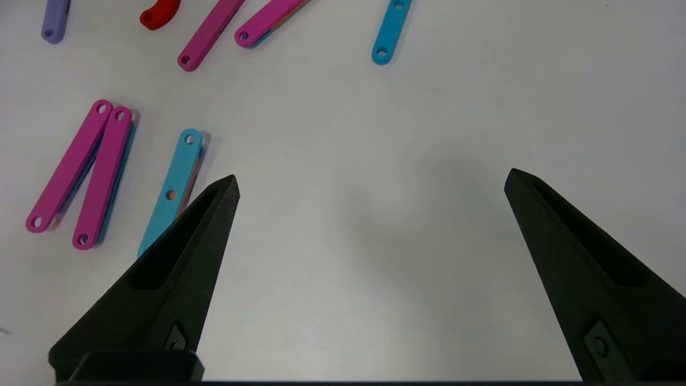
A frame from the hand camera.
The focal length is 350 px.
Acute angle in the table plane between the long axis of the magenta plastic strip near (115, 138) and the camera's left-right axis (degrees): 81
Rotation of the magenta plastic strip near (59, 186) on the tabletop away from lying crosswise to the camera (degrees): 68
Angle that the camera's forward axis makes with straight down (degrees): 15
